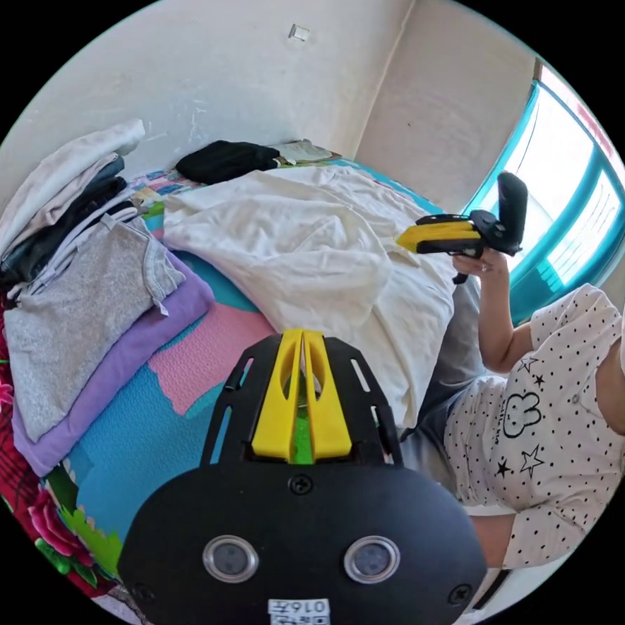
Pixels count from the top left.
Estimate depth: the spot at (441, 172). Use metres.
1.226
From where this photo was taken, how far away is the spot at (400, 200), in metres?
0.621
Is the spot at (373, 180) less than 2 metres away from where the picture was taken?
yes
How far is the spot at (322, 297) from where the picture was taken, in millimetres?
271
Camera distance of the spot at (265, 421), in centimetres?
6.5
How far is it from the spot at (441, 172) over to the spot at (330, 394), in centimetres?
198.5
